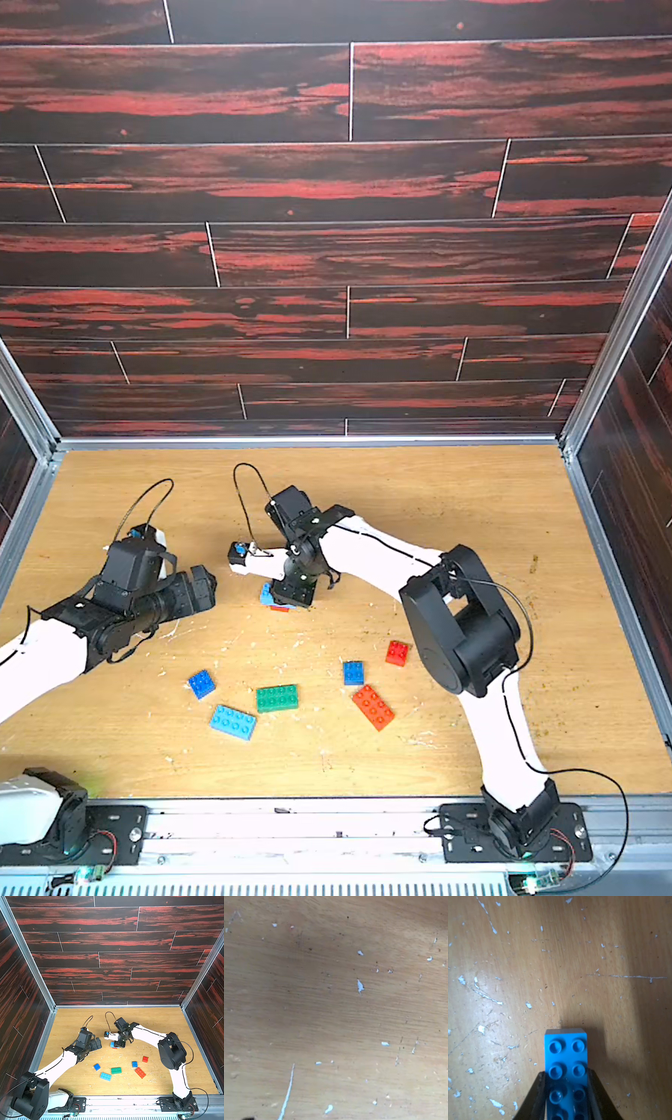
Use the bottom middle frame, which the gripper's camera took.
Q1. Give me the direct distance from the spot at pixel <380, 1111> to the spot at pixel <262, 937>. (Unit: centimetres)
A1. My estimate is 12.6 cm.

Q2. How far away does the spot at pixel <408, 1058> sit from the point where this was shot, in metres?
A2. The spot at pixel <408, 1058> sits about 0.201 m away.

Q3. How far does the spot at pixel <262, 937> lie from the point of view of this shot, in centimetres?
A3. The camera is 19.4 cm from the spot at pixel <262, 937>.

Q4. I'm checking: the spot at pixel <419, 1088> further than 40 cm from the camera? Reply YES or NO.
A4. NO

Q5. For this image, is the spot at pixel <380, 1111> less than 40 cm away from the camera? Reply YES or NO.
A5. YES

